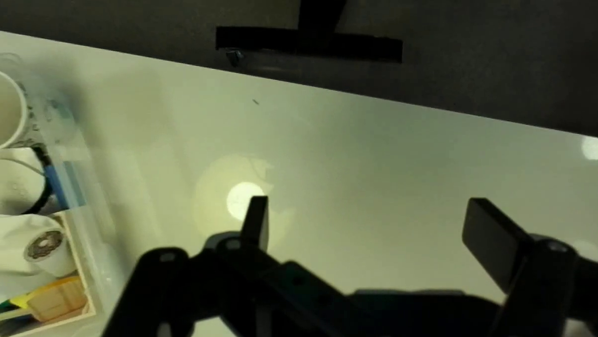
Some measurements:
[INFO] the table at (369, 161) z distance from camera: 52 cm.
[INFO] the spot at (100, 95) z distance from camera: 50 cm.
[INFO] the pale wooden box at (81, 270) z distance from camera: 44 cm.
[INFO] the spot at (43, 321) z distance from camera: 44 cm.
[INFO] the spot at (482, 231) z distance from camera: 15 cm.
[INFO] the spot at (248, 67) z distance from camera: 129 cm.
